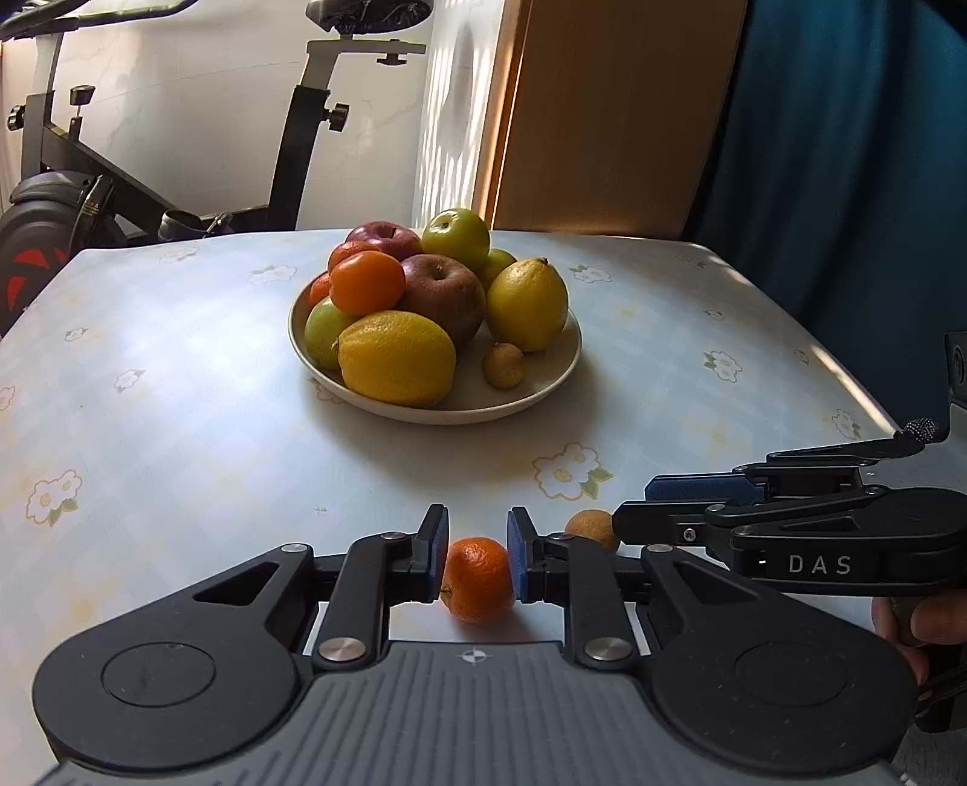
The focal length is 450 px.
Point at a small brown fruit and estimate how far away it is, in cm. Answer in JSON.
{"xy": [503, 364], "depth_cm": 26.7}
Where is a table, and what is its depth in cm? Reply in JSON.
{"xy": [182, 393], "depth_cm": 24.5}
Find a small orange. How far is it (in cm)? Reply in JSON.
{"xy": [478, 581], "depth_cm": 15.0}
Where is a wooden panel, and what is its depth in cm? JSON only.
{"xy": [605, 109], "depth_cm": 44.5}
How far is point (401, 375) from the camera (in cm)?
22.0
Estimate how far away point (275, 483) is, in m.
0.214
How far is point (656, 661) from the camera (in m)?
0.054
